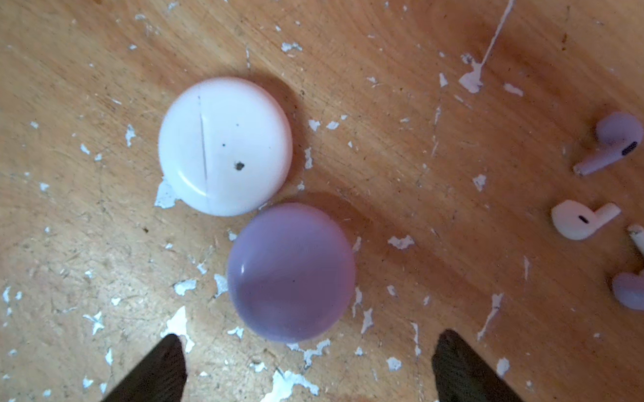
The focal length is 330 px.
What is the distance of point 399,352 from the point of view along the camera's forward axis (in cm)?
15.5

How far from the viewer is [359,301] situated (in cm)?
15.0

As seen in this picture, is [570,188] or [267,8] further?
[570,188]

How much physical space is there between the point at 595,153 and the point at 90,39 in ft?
0.74

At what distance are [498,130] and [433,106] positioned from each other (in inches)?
1.30

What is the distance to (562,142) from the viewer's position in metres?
0.16

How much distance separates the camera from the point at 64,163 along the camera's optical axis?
12.7cm

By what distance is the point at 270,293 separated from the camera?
0.12m

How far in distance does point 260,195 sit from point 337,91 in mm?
55

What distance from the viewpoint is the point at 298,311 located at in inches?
4.98

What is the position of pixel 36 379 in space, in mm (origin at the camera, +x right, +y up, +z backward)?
(-113, -65, -134)

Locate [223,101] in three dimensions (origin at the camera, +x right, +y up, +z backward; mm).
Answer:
(-36, 34, -114)

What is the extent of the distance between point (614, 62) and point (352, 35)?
5.08 inches

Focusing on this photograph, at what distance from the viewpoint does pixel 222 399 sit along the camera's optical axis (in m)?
0.14

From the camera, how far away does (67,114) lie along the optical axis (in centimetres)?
12.6

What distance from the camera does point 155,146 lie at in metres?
0.13

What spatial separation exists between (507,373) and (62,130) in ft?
0.71

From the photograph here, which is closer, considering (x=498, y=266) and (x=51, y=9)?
(x=51, y=9)

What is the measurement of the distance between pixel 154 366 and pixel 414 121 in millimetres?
125

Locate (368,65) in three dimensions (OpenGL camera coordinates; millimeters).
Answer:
(20, 57, -141)
